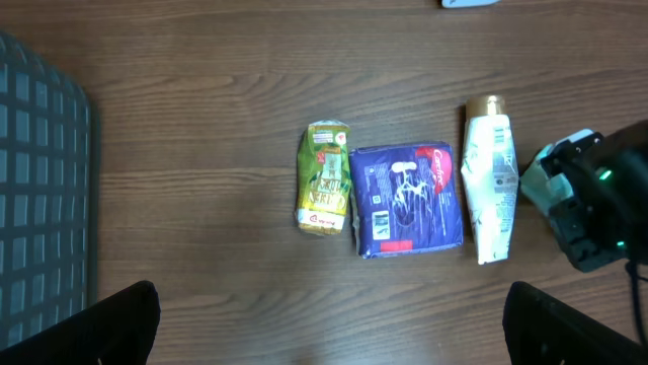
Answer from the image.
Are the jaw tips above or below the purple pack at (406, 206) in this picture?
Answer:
In the picture, the jaw tips are below the purple pack at (406, 206).
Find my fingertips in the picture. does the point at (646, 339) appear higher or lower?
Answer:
In the picture, the point at (646, 339) appears lower than the fingertips.
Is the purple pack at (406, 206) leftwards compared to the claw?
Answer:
No.
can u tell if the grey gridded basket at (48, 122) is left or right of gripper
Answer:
Left.
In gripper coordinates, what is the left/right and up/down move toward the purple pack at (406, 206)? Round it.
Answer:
Move the gripper 9 cm right and 12 cm down.
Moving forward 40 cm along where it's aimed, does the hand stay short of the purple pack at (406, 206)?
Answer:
No.
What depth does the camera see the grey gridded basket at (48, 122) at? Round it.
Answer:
That's 31 cm.
